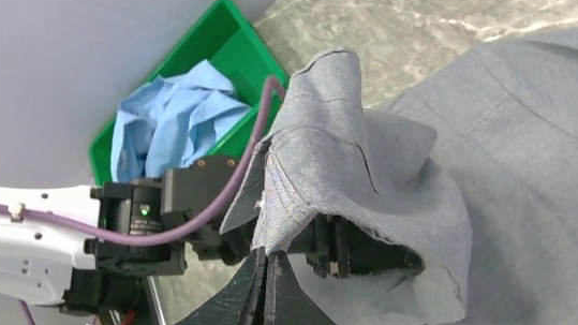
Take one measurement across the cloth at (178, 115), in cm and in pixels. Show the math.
True span ≈ 22.0 cm
Edges: (110, 165), (228, 80)
Span in pixels = √((228 − 110)² + (165 − 80)²) = 145 px
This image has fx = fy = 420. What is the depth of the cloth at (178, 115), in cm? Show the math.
Distance = focal length × true span / span in pixels = 420 × 22.0 / 145 = 63.7 cm
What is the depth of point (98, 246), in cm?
31.6
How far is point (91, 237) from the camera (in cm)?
32.2
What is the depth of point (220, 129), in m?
0.604
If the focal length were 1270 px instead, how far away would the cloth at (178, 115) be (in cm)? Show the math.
Distance = focal length × true span / span in pixels = 1270 × 22.0 / 145 = 192.7 cm
